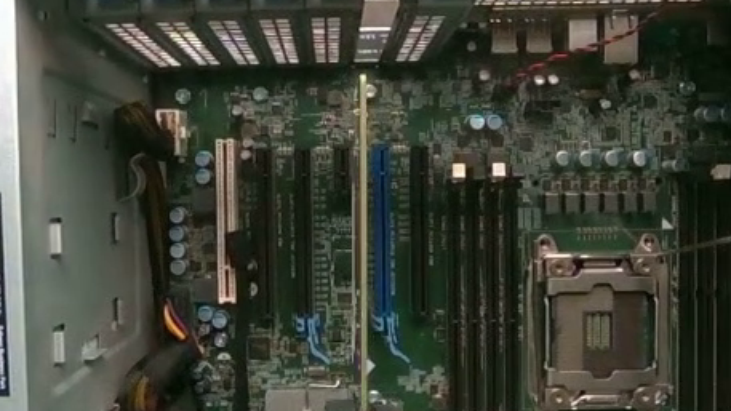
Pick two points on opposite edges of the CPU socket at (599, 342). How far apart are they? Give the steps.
Physical size: about 8.3 cm
Edge pixels: (598, 252), (600, 407)
Size in the image = sqrt((600 - 598)^2 + (407 - 252)^2) = 155 px
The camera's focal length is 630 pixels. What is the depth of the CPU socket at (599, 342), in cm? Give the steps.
Depth = focal length * physical size / size in the image = 630 * 8.3 / 155 = 33.7 cm
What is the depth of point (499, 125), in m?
0.33
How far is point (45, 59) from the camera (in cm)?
21.4
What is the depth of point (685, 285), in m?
0.33
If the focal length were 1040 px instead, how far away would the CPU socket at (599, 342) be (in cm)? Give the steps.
Depth = focal length * physical size / size in the image = 1040 * 8.3 / 155 = 55.7 cm
